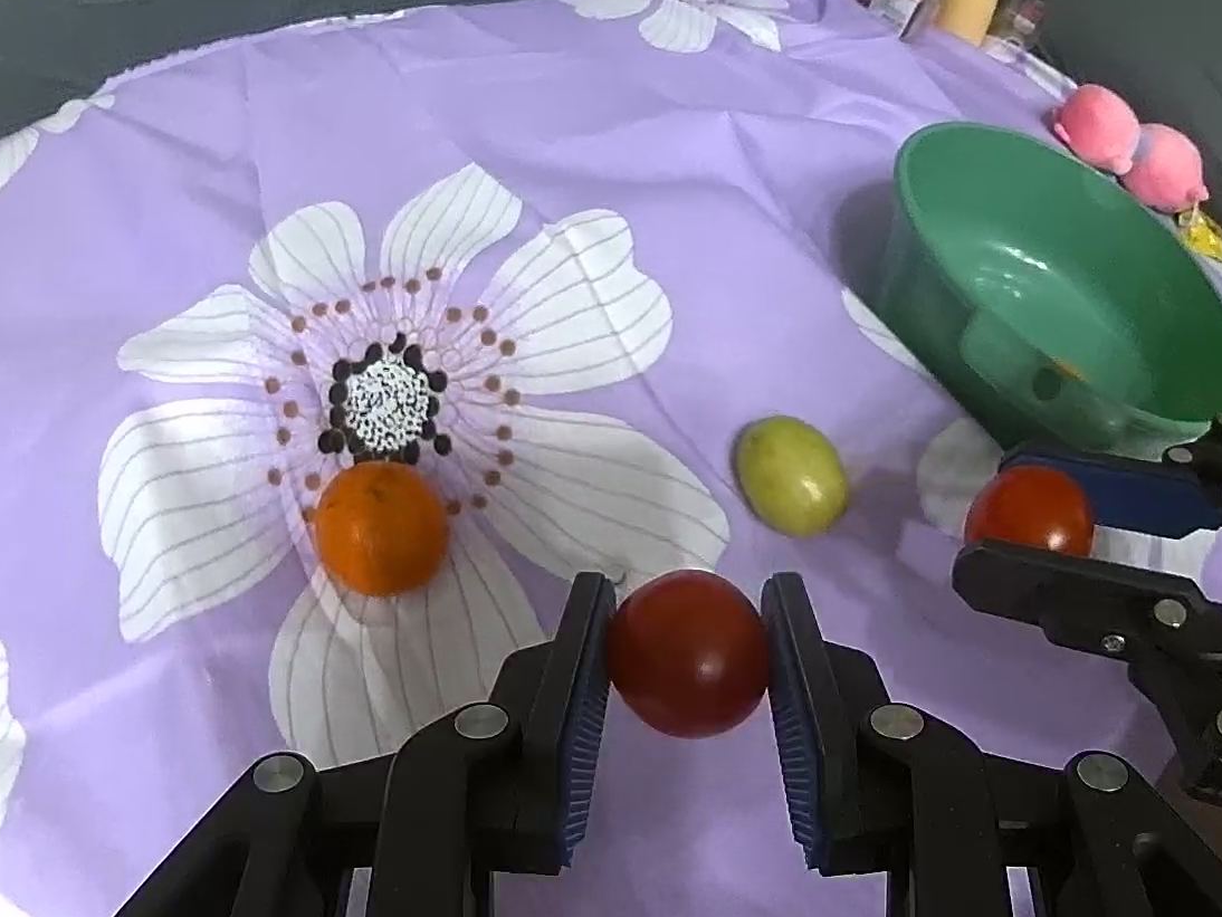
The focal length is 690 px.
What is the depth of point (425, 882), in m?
0.05
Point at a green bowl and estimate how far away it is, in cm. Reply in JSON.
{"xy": [977, 185], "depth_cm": 34.5}
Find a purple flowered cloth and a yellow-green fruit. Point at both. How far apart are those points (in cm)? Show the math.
Purple flowered cloth: at (584, 185), depth: about 31.3 cm
Yellow-green fruit: at (793, 476), depth: about 22.6 cm
Offset in the image plane: about 15.5 cm
Depth offset = 31.3 - 22.6 = 8.7 cm
Total distance = sqrt(offset in the image plane^2 + depth offset^2) = sqrt(15.5^2 + 8.7^2) = 17.8 cm
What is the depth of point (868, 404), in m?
0.26
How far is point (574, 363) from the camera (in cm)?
25.7
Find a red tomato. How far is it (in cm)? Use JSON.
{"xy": [690, 651], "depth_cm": 10.0}
